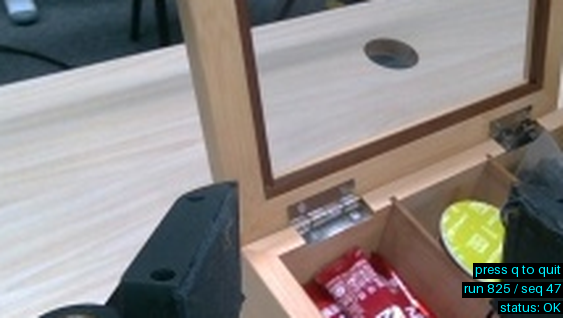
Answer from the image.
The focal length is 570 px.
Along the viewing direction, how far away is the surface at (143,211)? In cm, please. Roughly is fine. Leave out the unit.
35
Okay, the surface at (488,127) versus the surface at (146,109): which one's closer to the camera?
surface at (488,127)
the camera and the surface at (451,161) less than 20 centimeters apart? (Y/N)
N
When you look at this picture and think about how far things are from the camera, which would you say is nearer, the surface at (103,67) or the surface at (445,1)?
surface at (445,1)
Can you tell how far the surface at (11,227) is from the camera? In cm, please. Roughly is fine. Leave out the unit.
34
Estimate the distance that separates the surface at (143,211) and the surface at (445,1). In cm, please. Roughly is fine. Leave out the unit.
21
